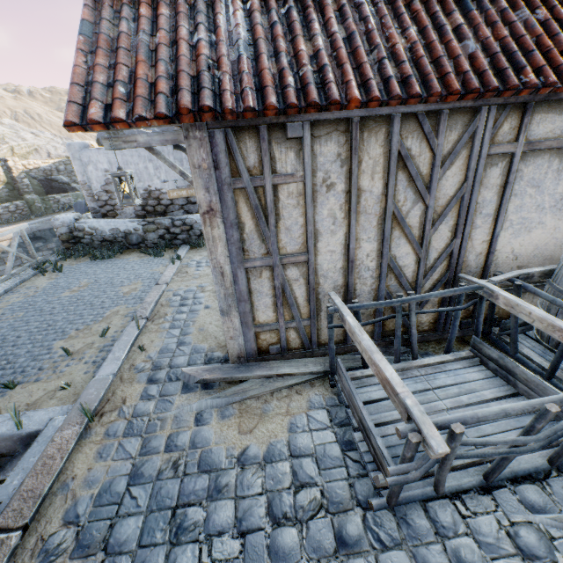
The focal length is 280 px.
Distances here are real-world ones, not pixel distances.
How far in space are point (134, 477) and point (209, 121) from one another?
11.0ft

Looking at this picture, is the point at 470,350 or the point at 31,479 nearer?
the point at 31,479

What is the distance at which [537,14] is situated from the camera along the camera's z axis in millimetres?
2967

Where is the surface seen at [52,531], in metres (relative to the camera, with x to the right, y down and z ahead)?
(-1.87, 2.04, 2.29)

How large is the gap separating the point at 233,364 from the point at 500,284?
3.42 m

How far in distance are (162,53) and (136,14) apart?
80 cm

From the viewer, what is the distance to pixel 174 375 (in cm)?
380

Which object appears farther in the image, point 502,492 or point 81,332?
point 81,332

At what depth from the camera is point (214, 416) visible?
3.16m

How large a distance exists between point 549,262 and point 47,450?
6.26 metres

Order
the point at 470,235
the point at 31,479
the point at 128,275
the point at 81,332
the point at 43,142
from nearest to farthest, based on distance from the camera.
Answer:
1. the point at 31,479
2. the point at 470,235
3. the point at 81,332
4. the point at 128,275
5. the point at 43,142

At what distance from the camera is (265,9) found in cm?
295

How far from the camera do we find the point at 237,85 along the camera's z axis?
2559mm

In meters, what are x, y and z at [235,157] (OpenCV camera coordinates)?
(-0.45, -1.19, 2.71)

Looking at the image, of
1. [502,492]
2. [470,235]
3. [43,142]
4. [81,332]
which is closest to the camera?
[502,492]

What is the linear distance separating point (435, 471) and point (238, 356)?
2.43 meters

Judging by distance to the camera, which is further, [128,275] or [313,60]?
[128,275]

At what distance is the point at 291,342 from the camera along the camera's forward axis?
3771mm

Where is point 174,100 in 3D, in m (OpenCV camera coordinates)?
(-0.94, -1.59, 2.47)

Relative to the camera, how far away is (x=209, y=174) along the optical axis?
276 cm

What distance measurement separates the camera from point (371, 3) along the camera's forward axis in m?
3.00

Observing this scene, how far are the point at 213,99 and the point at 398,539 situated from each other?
12.5ft

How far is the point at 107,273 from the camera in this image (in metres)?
7.43
